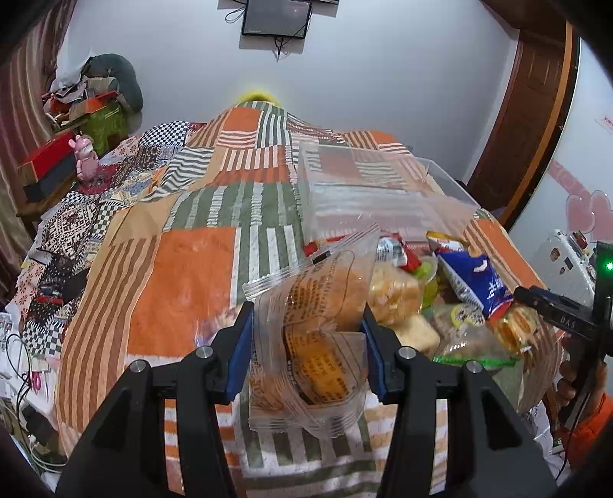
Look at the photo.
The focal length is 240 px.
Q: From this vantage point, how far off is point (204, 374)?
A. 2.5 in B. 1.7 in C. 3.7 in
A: A. 2.5 in
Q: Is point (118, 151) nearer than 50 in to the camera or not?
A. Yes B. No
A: A. Yes
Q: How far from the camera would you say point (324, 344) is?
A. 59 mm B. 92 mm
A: B. 92 mm
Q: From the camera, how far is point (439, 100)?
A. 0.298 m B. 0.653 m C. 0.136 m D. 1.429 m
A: D. 1.429 m
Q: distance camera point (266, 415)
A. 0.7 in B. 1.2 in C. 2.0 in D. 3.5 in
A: D. 3.5 in
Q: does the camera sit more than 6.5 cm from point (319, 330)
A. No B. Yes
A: B. Yes
